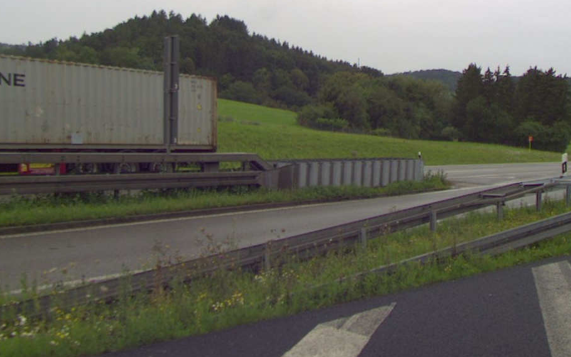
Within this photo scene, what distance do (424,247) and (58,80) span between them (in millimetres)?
13836

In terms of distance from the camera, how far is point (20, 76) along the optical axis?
17639mm

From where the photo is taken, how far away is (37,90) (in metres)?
18.0

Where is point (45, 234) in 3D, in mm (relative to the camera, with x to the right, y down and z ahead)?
(-3802, 848, 9883)

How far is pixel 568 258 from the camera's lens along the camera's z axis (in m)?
8.61

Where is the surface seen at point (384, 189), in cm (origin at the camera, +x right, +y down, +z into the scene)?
(292, 30, 1856)

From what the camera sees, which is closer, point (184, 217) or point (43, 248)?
point (43, 248)

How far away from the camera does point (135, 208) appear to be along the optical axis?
1225 cm

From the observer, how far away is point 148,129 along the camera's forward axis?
20.8 meters

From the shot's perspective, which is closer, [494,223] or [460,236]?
[460,236]

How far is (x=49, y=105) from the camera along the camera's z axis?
18.3 meters

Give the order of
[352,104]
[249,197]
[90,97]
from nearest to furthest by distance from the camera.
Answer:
[249,197] → [90,97] → [352,104]

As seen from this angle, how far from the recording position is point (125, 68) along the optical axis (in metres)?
20.1

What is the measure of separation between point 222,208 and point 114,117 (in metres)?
7.87

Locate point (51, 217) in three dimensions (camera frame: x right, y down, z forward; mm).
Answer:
(-4112, 647, 10934)

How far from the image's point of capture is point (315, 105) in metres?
73.0

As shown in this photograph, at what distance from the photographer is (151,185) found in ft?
43.2

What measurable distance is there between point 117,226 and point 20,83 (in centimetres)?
881

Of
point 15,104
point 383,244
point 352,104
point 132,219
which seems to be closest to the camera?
point 383,244

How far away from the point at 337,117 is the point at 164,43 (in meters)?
55.0

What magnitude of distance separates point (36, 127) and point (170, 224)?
28.4 ft

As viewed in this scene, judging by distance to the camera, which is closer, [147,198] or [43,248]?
[43,248]

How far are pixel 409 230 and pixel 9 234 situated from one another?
629 centimetres
